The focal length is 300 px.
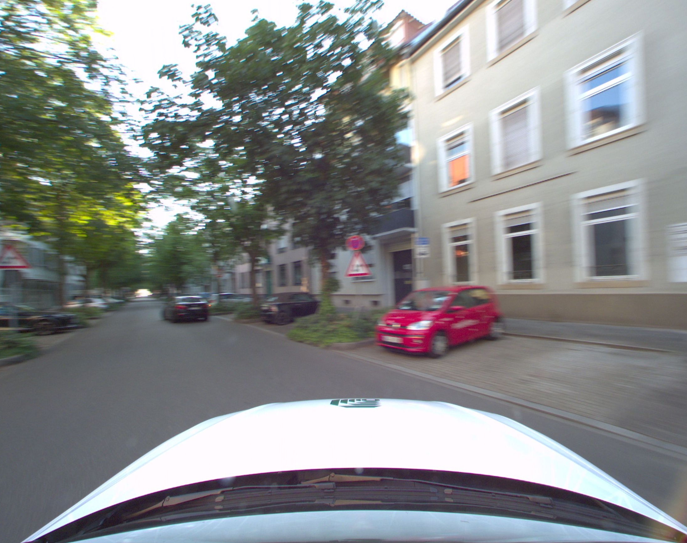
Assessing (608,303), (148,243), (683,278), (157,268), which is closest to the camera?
(683,278)

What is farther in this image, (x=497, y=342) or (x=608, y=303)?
(x=608, y=303)

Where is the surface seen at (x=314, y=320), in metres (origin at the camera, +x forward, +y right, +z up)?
(9.12, -0.86, -1.48)

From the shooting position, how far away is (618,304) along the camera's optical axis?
8.03 meters

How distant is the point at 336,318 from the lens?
912 cm

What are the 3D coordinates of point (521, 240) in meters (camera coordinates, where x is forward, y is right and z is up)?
(18.57, 11.08, 1.88)

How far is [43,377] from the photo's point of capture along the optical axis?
624 centimetres

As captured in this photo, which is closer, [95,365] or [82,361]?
[95,365]

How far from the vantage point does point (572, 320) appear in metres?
8.90

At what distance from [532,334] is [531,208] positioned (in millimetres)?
4522

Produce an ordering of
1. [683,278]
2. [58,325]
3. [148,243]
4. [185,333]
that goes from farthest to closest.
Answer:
[148,243]
[58,325]
[185,333]
[683,278]

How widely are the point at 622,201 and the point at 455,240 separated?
7.14 m

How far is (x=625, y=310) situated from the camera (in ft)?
25.9

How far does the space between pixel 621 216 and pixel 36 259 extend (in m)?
42.4

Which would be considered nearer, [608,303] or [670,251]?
[670,251]

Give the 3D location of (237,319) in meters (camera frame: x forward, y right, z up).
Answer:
(17.39, -6.09, -2.75)

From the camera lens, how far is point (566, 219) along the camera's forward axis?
914cm

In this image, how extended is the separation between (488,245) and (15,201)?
16.9m

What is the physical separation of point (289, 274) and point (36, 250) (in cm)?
2461

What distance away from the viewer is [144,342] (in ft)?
33.7

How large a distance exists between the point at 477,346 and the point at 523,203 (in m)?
5.90

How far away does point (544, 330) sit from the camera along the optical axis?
26.1 feet

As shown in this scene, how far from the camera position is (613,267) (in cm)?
819
